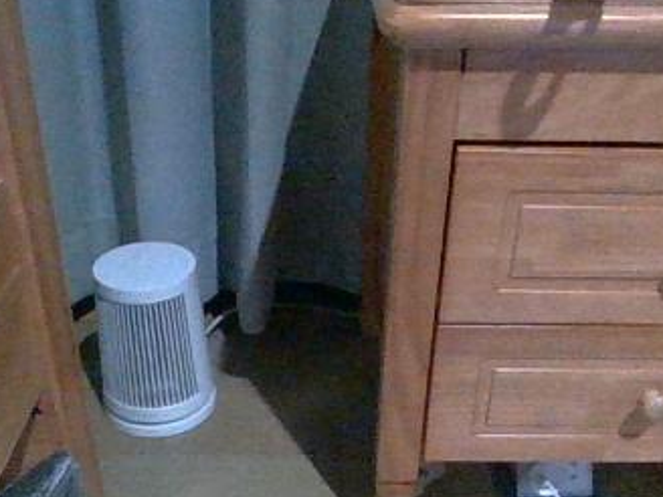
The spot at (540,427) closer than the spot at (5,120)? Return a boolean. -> False
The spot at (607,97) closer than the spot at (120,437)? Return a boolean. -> True
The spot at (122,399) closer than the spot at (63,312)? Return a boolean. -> False
